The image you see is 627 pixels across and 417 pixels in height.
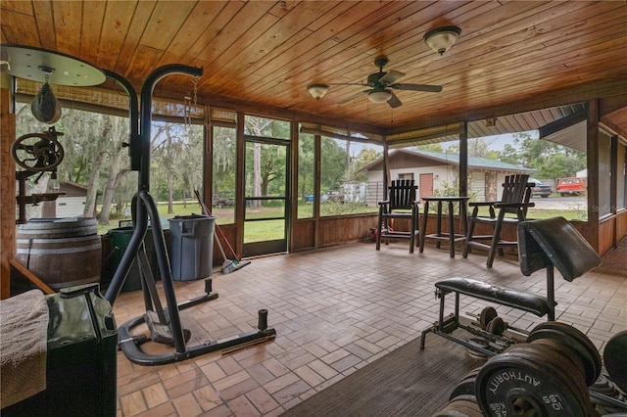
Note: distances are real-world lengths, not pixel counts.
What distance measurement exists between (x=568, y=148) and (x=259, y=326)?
571 centimetres

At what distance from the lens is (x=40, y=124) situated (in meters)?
3.40

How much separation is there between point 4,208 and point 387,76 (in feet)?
12.4

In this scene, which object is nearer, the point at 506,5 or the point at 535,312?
the point at 535,312

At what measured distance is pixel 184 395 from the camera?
168cm

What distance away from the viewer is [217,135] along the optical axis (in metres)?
4.69

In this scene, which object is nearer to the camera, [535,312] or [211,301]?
[535,312]

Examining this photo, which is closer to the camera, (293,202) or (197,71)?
(197,71)

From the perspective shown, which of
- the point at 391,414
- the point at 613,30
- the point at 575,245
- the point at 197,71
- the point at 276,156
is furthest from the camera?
the point at 276,156

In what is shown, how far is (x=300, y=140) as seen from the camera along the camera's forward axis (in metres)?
5.66

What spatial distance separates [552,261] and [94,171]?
461 cm

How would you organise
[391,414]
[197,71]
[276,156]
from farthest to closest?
[276,156]
[197,71]
[391,414]

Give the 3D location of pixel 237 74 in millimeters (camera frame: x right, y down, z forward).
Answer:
(-914, -1610, 3760)

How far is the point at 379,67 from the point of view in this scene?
11.4ft

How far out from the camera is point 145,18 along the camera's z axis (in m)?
2.50

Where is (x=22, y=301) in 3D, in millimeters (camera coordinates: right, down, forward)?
(-961, 309, 1030)

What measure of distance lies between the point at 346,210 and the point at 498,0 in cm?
455

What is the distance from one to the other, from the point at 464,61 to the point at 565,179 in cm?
334

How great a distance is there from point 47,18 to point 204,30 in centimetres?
120

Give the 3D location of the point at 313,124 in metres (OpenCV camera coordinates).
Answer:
(-0.01, -1.53, 5.72)

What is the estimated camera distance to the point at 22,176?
2.33 meters

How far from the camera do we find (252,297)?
3.24 metres

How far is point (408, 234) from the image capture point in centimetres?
575
